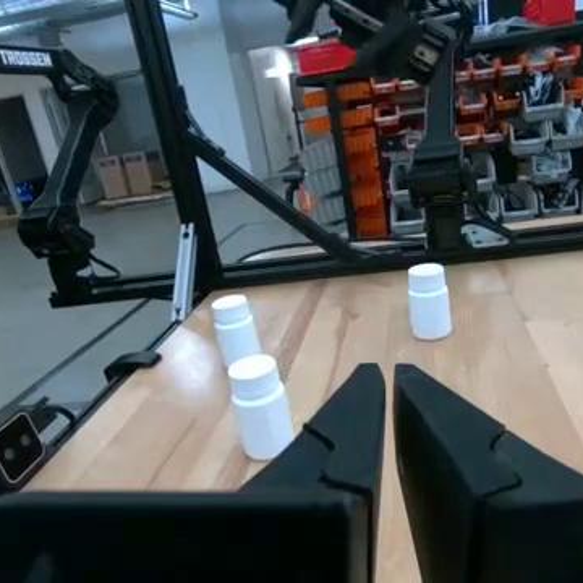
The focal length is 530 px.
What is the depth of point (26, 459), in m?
0.413
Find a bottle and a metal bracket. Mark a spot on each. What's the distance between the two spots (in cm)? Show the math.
Bottle: at (263, 428), depth ~ 38.3 cm
Metal bracket: at (188, 240), depth ~ 76.2 cm
Offset in the image plane ~ 23.6 cm
Depth offset = 76.2 - 38.3 = 37.9 cm
Straight-line distance = sqrt(offset in the image plane**2 + depth offset**2) = sqrt(23.6**2 + 37.9**2) = 44.6 cm
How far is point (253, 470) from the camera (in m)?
0.386
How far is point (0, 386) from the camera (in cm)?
243.5
